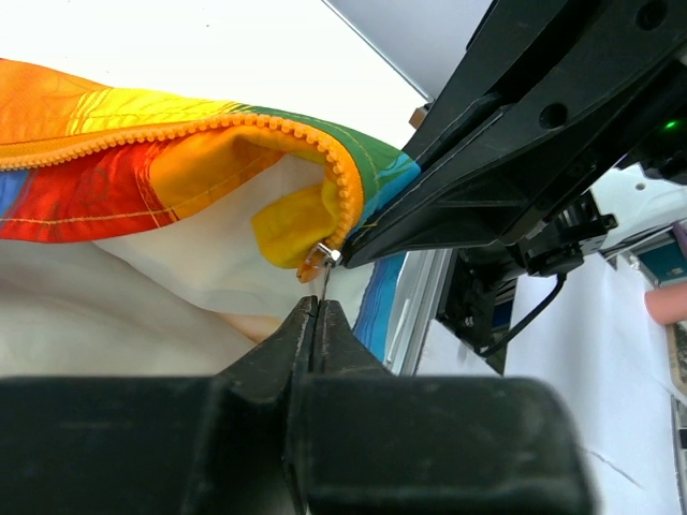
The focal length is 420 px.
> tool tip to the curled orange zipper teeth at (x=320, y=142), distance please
Distance from the claw tips to the curled orange zipper teeth at (x=320, y=142) is estimated at 5.9 centimetres.
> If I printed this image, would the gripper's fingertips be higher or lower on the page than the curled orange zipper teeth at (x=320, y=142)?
In the image, the gripper's fingertips appear lower than the curled orange zipper teeth at (x=320, y=142).
